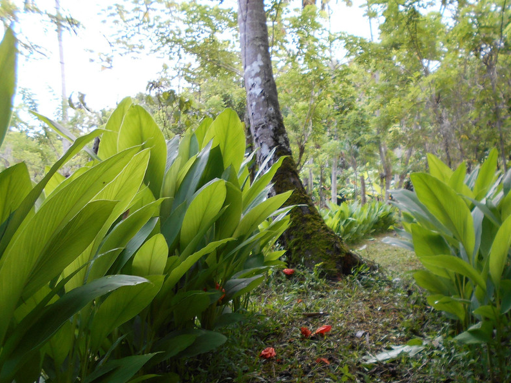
What's the z-distance of the understory shrub @ column 497, row 253 from the camera in meters? Answer: approximately 2.07 metres
What's the z-distance of the spot at pixel column 192, row 217 from the camera in meters? Answer: approximately 1.86 metres
What's the z-distance of the broad green leaf @ column 55, row 320 from the camera in meters? Answer: approximately 1.30 metres
What's the z-distance of the spot at pixel column 473, row 374 from the camera in meters? Answer: approximately 2.24 metres
What's the z-distance of the spot at pixel column 232, row 136 from the camera in meters? Answer: approximately 2.30 metres
What's the z-distance of the spot at pixel column 65, row 229 from the camera in meters? Answer: approximately 1.21 metres
If you stretched a string from the broad green leaf @ column 55, row 320 straight to the understory shrub @ column 497, row 253, how long would it be in meters? Answer: approximately 1.57 metres
From the spot at pixel column 65, row 229, how far is the spot at pixel column 473, row 374 in meters? Answer: approximately 1.70 metres
